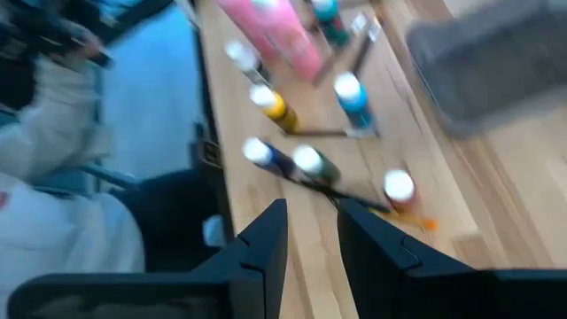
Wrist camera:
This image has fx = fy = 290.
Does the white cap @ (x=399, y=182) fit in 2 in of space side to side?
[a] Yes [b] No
a
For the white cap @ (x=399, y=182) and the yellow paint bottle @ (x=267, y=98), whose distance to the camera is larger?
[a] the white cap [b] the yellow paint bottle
b
